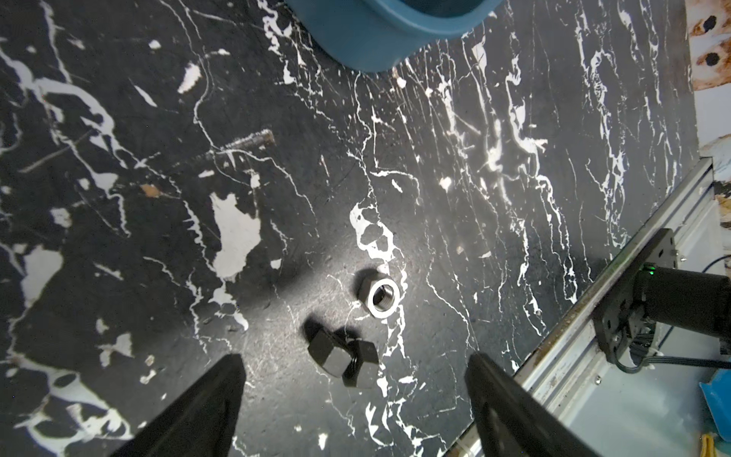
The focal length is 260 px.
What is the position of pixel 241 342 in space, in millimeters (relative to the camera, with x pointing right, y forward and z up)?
(-62, 137, -60)

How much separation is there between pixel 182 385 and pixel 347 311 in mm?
91

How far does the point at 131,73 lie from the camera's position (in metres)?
0.113

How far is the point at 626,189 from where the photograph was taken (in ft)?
1.004

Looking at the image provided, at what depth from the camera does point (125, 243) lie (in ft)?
0.378

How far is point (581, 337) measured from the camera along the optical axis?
0.915ft

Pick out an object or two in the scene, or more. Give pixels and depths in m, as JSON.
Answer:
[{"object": "silver nut", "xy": [382, 296], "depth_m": 0.172}]

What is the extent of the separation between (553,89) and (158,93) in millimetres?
307

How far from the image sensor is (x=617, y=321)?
0.293 meters

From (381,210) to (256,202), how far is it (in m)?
0.077

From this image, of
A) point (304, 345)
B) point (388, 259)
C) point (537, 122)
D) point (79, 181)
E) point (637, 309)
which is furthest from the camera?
point (637, 309)

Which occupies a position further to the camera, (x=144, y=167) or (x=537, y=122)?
(x=537, y=122)

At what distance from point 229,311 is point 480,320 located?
190 mm

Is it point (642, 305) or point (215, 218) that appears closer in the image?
point (215, 218)

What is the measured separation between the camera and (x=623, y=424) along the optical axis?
32.9 cm

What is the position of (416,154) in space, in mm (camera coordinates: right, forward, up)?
(41, 178, 45)

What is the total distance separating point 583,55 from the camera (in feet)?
0.841

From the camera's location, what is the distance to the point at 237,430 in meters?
0.138
